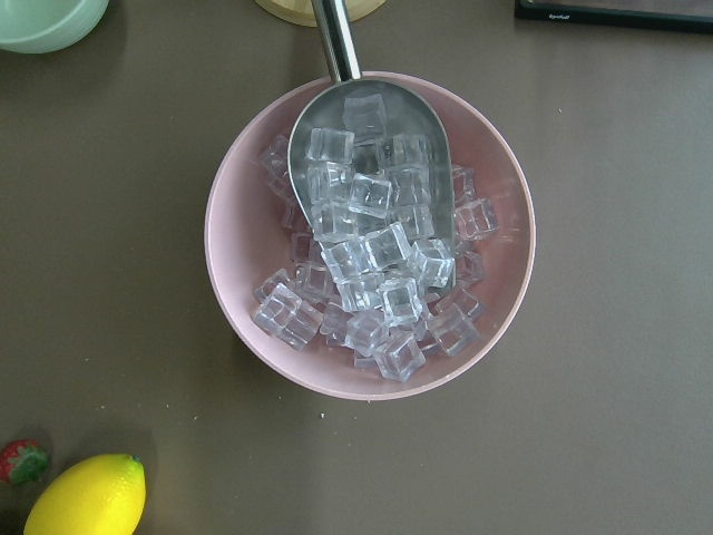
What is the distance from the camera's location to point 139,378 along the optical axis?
0.40m

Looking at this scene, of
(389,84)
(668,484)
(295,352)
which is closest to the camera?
(389,84)

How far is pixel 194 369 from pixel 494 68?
0.34 metres

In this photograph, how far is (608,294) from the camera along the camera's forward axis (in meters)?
0.40

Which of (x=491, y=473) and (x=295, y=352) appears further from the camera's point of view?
(x=491, y=473)

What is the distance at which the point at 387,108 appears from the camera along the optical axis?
315 mm

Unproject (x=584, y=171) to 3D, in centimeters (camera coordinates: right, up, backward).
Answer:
(17.9, 7.5, -40.8)

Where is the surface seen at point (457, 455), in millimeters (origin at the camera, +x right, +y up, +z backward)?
(76, -145, -394)

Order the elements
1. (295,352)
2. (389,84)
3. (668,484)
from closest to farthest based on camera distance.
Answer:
(389,84)
(295,352)
(668,484)

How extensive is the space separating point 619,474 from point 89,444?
1.337ft

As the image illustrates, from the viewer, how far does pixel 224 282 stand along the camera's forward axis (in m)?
0.32

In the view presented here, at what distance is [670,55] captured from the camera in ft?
1.36

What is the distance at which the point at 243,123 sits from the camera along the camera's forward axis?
416 mm

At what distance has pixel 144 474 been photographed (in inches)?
14.89

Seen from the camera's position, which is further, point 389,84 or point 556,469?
point 556,469

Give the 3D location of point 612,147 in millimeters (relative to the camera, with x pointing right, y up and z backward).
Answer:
(202, 94, -409)

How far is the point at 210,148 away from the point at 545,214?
0.27m

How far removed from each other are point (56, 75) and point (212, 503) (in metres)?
0.36

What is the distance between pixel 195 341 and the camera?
0.40 metres

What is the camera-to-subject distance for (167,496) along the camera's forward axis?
0.40 meters

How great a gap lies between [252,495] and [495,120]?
34.9 centimetres

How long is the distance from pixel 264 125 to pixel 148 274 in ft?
0.55
